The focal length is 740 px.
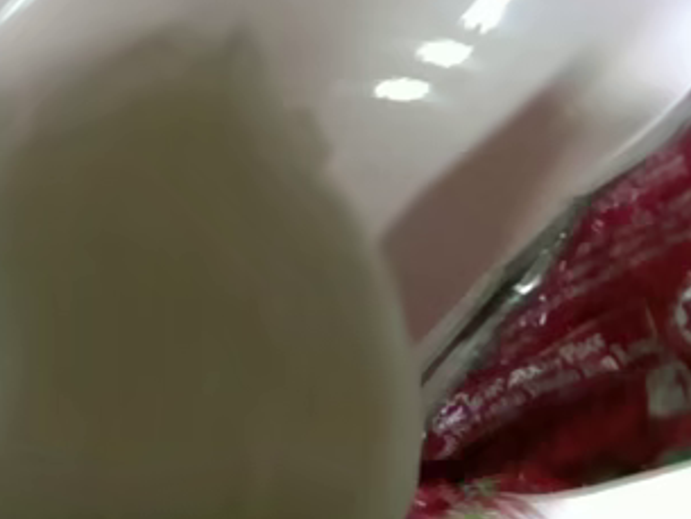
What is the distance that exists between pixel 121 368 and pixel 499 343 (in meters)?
0.064

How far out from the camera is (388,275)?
131 mm

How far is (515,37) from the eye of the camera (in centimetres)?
12.2

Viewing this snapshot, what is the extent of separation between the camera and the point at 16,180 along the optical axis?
0.124m

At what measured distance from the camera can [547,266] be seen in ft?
0.414

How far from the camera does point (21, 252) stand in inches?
4.93

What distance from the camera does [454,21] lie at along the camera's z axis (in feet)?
0.397

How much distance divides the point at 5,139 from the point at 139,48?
1.12 inches

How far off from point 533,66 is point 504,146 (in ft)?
0.044

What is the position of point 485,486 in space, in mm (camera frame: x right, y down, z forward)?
(24, 39, 129)

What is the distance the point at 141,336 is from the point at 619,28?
0.303 feet

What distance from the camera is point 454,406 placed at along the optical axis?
12.7 centimetres

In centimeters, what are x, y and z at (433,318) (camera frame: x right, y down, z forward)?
(1.5, 1.1, 13.2)

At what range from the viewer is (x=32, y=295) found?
0.125m

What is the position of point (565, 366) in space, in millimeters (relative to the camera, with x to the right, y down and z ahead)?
(36, 18, 126)

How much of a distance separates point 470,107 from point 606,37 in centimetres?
2.4

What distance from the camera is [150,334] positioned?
12.1cm
